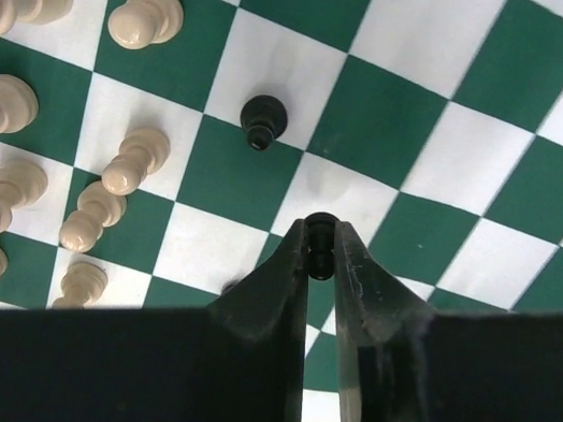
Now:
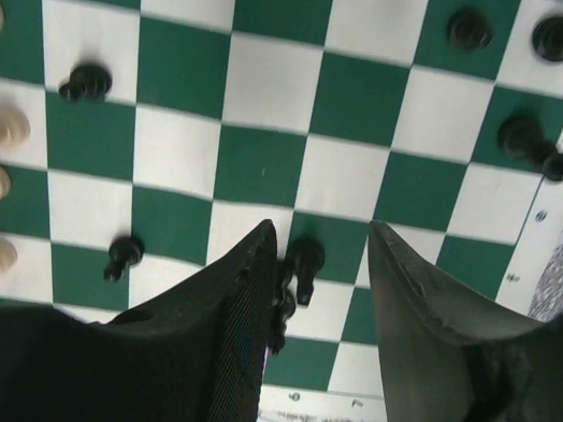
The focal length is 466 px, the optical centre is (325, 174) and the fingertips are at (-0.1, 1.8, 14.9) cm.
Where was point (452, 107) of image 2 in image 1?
out of view
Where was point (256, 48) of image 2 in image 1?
[463, 120]
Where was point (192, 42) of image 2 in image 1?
[396, 99]
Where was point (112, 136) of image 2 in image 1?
[263, 180]
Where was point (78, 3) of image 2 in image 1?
[277, 29]
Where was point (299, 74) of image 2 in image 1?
[497, 155]
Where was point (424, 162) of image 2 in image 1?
out of view
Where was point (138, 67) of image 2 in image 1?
[322, 112]
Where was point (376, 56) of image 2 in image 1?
out of view
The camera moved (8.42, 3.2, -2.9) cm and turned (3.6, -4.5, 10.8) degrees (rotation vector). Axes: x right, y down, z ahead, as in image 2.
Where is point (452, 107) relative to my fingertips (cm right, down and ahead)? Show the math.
In image 1: out of view, so can't triangulate
Depth ≈ 19.9 cm
Right of the camera = (x - centre x) · depth / focal length = (452 - 325) · 19.9 / 466 = 5.4 cm
Down from the camera = (y - centre y) · depth / focal length = (107 - 174) · 19.9 / 466 = -2.9 cm
Offset = (right, down, depth) - fingertips = (5.4, -2.9, 19.9) - (-0.1, 1.8, 14.9) = (5.5, -4.7, 5.0) cm
Between the fingers? no
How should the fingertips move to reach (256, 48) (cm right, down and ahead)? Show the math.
In image 1: (463, 120)
Lens distortion: small
With the camera's turn undone = (463, 120) rotated by (-3.6, 4.5, -10.8) degrees = (492, 120)
Shift in x = 492 - 256 = 236 px
Pixels from centre = 492 - 325 = 167 px
Depth = (focal length · move right - pixels from centre · move ahead) / shift = (466 · 8.42 - 167 · (-2.9)) / 236 = (3923.72 - (-484.3)) / 236 = 4408.02 / 236 = 18.7 cm
Right of the camera = (x - centre x) · depth / focal length = (256 - 325) · 18.7 / 466 = -2.8 cm
Down from the camera = (y - centre y) · depth / focal length = (48 - 174) · 18.7 / 466 = -5.1 cm
Offset = (right, down, depth) - fingertips = (-2.8, -5.1, 18.7) - (-0.1, 1.8, 14.9) = (-2.7, -6.9, 3.8) cm
Between the fingers? no
